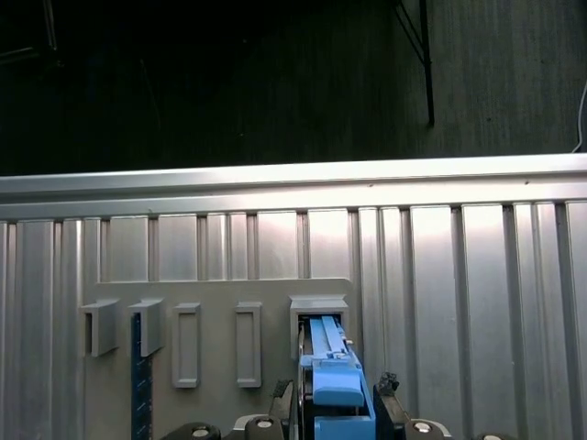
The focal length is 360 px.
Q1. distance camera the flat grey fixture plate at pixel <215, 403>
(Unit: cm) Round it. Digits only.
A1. 27

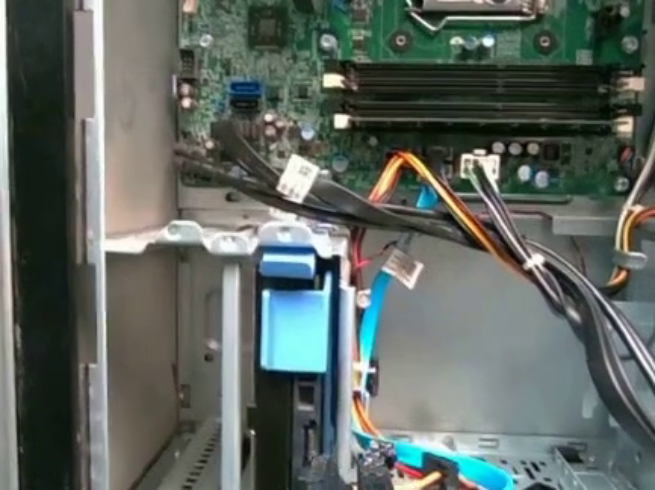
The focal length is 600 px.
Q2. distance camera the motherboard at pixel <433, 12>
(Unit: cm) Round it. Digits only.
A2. 32

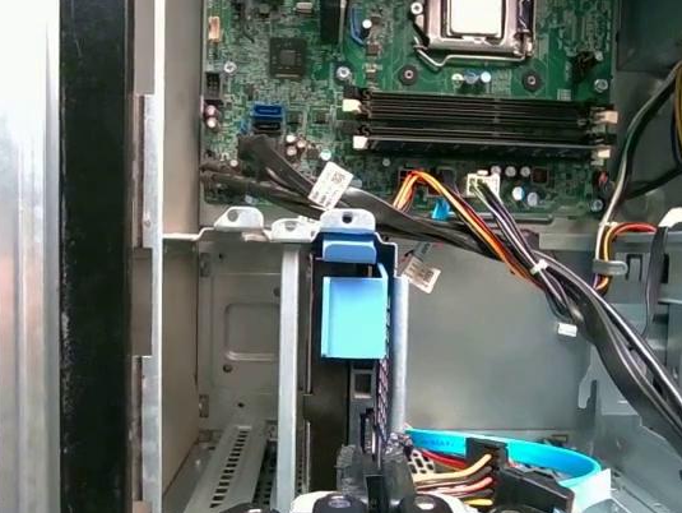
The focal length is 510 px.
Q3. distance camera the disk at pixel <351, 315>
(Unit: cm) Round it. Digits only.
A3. 16

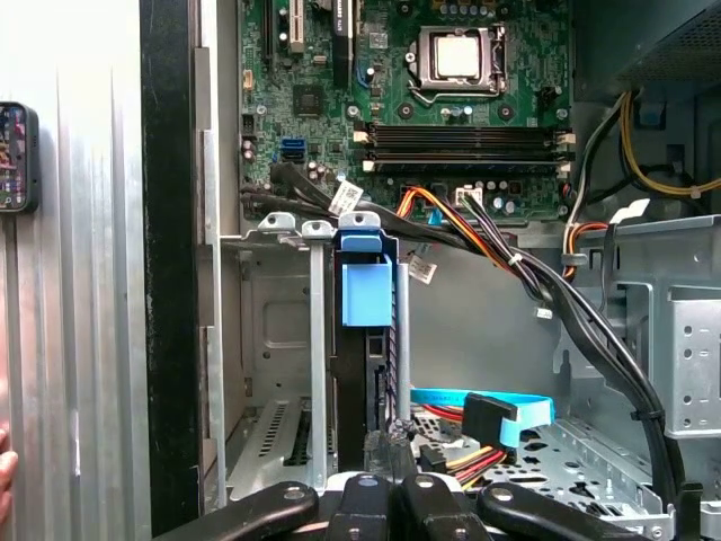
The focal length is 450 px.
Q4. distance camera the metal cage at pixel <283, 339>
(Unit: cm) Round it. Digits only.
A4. 34

